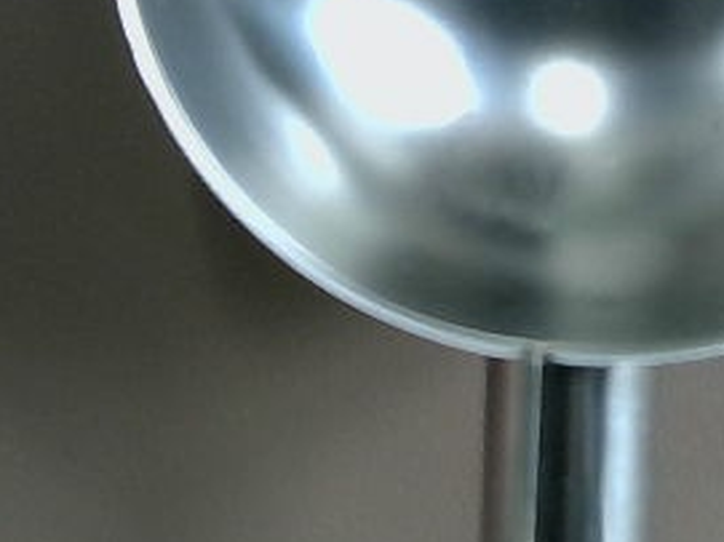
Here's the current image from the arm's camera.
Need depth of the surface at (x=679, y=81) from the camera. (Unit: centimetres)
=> 13.9 centimetres
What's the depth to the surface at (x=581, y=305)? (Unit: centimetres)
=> 12.5 centimetres
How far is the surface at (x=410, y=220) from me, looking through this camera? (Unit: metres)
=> 0.132 metres
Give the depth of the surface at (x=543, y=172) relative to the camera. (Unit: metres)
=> 0.137 metres
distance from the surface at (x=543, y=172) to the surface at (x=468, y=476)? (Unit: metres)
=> 0.061 metres
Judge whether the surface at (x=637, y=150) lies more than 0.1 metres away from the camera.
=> yep
